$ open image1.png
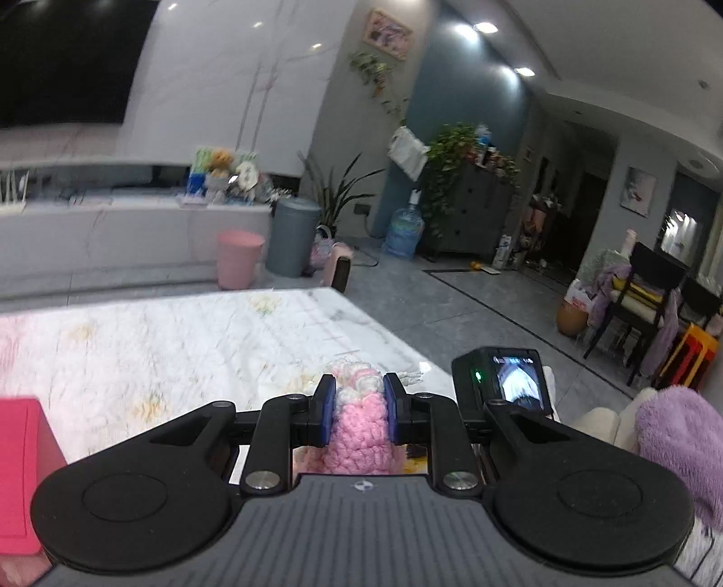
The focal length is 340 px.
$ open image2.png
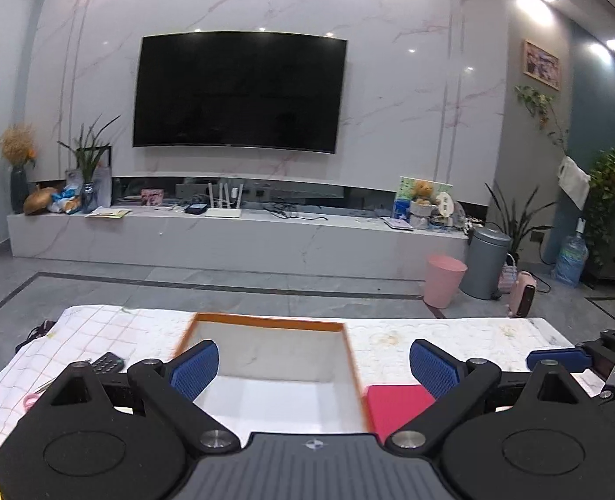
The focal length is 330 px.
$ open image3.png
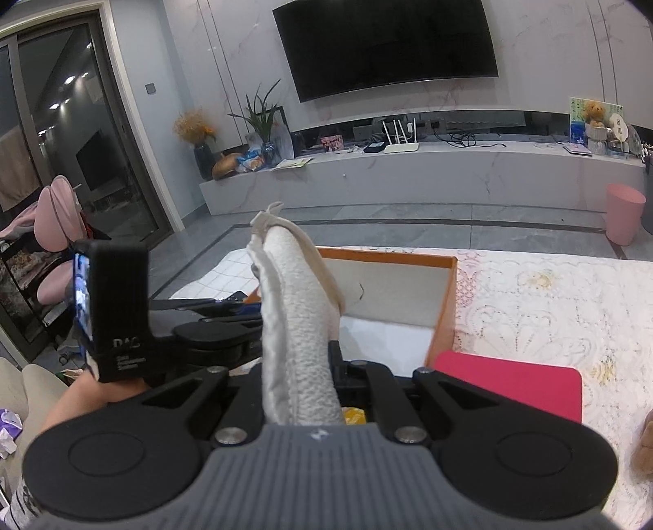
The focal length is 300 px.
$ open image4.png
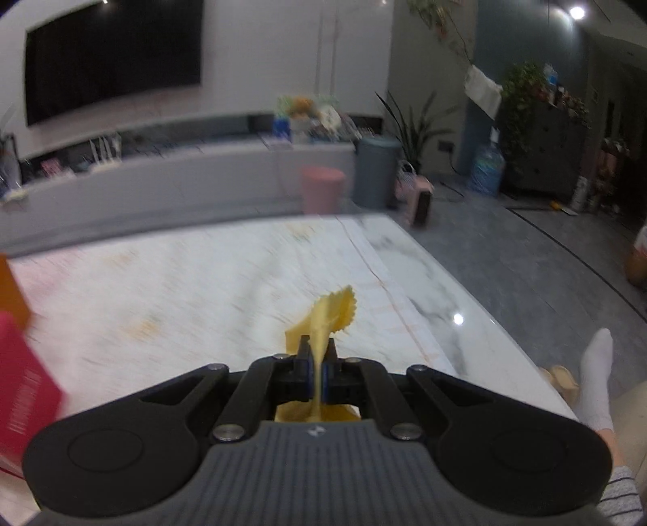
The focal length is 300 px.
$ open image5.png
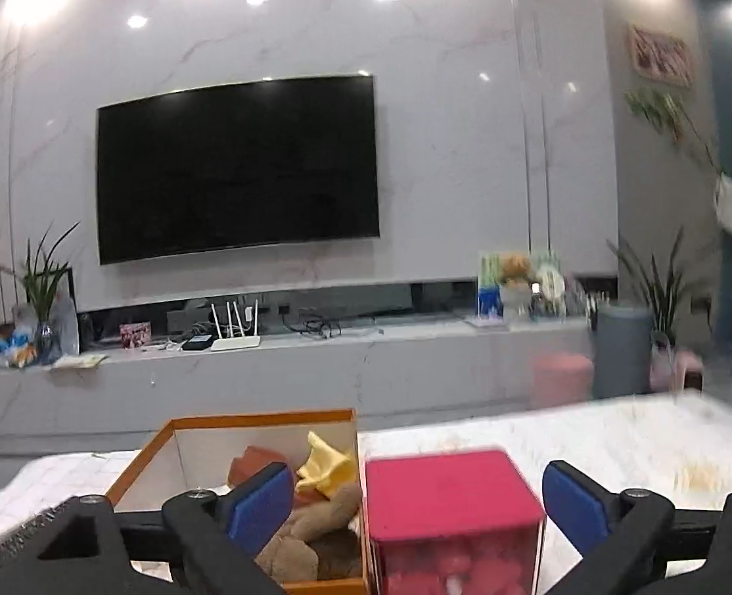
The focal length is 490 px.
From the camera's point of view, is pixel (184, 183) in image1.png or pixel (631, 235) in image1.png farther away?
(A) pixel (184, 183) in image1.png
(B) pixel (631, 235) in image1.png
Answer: (B) pixel (631, 235) in image1.png
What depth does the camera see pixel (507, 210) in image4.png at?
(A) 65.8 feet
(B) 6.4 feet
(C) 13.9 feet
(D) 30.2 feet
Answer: (B) 6.4 feet
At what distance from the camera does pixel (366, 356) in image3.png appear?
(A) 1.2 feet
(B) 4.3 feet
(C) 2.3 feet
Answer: (A) 1.2 feet
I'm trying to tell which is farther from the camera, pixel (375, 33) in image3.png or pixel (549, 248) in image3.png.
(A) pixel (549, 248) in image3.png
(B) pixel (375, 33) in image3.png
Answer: (B) pixel (375, 33) in image3.png
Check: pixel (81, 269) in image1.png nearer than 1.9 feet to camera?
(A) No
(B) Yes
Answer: (A) No
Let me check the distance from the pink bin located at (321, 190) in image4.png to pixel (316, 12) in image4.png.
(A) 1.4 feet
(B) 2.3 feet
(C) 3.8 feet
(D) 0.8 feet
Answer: (C) 3.8 feet
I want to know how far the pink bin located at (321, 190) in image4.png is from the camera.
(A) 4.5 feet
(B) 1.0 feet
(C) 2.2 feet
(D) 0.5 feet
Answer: (A) 4.5 feet
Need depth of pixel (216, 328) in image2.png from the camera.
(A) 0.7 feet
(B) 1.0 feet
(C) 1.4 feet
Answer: (C) 1.4 feet
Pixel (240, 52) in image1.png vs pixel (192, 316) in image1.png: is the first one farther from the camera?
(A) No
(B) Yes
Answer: (B) Yes
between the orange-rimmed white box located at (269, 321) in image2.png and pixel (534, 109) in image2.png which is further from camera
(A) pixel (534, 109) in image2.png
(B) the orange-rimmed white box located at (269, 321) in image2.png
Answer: (A) pixel (534, 109) in image2.png
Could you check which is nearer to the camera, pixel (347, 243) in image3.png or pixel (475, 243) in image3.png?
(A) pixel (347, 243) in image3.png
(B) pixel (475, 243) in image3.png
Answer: (B) pixel (475, 243) in image3.png
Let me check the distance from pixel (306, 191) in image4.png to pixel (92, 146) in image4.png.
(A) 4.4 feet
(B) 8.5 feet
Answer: (A) 4.4 feet
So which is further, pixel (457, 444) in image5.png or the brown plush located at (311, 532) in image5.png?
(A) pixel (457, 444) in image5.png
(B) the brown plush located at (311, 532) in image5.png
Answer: (A) pixel (457, 444) in image5.png
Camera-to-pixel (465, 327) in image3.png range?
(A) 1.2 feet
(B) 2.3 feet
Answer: (A) 1.2 feet
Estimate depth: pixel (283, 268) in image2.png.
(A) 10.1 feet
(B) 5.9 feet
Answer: (B) 5.9 feet
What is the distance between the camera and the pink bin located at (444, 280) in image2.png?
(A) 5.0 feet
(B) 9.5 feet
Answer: (A) 5.0 feet
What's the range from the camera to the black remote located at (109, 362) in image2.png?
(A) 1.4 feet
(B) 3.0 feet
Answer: (A) 1.4 feet
